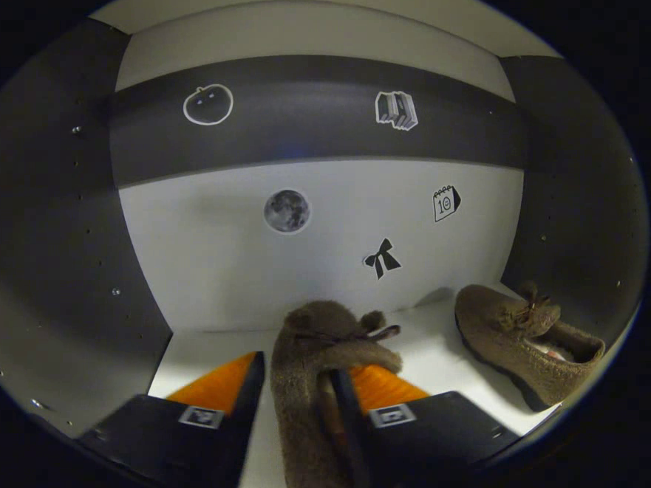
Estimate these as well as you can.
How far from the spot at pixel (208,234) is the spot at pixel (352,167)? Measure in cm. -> Roughly 13.9 centimetres in a straight line.
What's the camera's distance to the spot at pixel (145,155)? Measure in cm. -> Roughly 14.3 centimetres.
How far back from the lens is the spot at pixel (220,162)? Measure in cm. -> It's about 16.4 centimetres away.
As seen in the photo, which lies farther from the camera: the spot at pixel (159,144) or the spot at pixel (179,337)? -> Looks like the spot at pixel (179,337).
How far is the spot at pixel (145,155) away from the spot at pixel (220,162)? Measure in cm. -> It's about 7.1 centimetres.
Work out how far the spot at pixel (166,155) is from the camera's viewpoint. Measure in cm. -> Maybe 14.9 centimetres.
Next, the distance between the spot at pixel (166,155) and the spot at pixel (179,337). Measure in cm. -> Roughly 23.0 centimetres.
